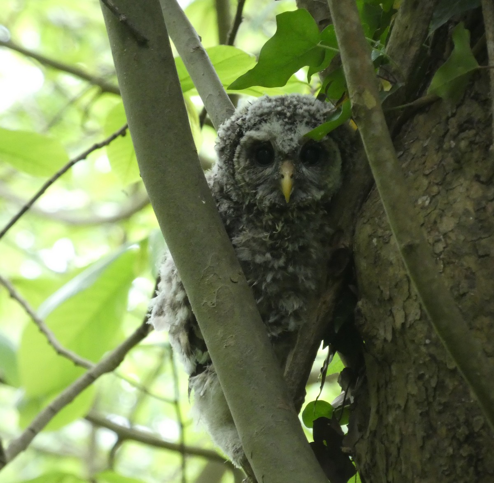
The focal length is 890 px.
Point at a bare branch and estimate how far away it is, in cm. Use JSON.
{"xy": [152, 439], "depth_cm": 77.6}
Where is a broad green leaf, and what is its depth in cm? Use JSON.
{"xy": [77, 325], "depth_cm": 72.8}
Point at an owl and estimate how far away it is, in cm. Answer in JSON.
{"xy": [262, 236], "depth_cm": 59.2}
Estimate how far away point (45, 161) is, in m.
0.689
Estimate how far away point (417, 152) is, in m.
0.498
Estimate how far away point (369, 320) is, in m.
0.488
